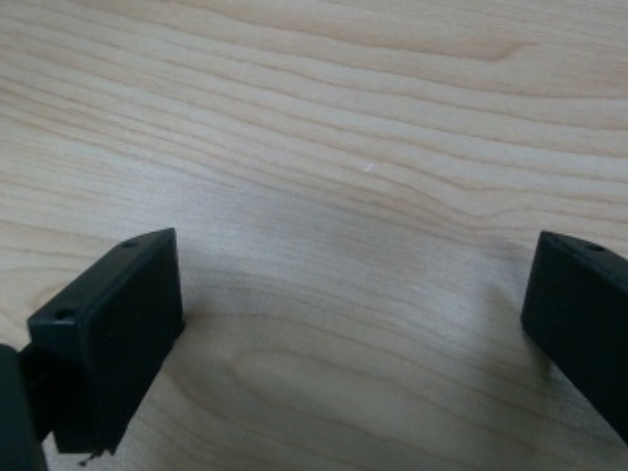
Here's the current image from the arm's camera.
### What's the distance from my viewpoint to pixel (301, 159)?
0.123 meters

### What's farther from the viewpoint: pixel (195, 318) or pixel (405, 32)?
Pixel (405, 32)

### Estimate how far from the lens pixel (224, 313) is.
0.102 meters

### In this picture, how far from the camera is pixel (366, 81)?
0.137 meters

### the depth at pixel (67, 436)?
0.062 meters

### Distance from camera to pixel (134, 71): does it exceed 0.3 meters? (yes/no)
No

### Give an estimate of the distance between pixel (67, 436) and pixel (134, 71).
0.116 meters

